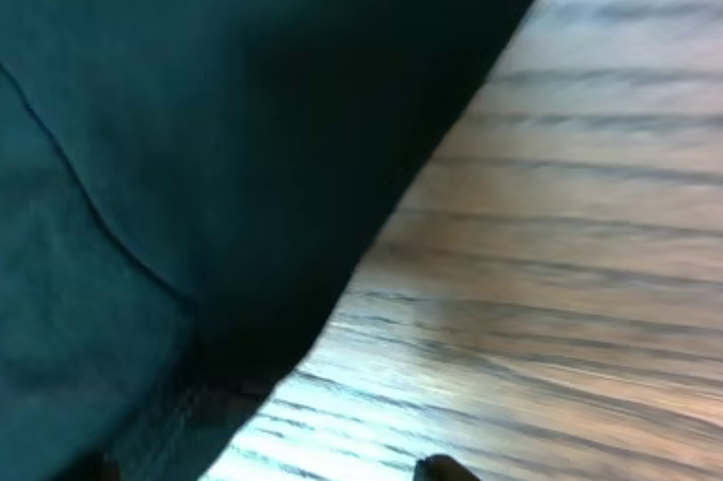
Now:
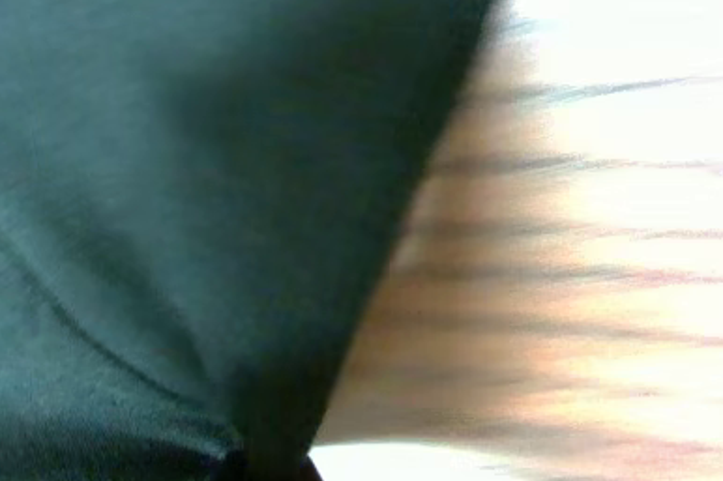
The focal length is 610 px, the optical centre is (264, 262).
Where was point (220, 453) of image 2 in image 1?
moved
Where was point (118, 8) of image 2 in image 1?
out of view
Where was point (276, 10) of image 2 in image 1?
out of view
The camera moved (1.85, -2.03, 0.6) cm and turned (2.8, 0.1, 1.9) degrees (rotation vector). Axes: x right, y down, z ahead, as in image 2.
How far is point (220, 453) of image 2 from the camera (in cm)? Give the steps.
Same point in image 1: it moved, so can't triangulate
Depth by eye ≈ 10.7 cm
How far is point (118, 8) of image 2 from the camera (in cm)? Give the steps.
Same point in image 1: out of view, so can't triangulate
Depth by eye ≈ 9.4 cm
